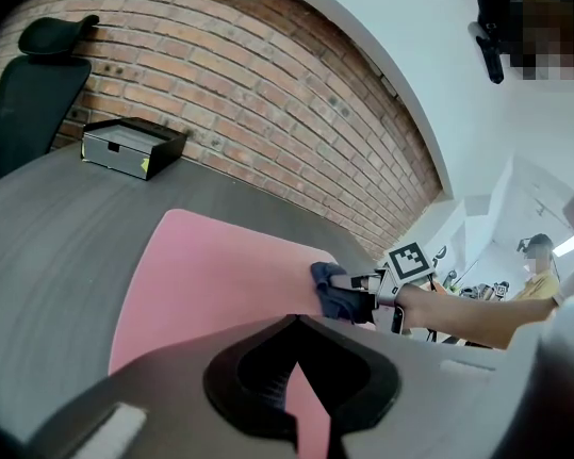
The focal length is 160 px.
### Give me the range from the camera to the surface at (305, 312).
around 245 mm

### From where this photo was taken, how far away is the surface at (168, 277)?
around 173 mm

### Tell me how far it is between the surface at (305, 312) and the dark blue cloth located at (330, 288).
around 84 mm

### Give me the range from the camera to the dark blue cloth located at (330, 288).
around 303 mm

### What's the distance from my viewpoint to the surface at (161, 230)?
around 222 mm

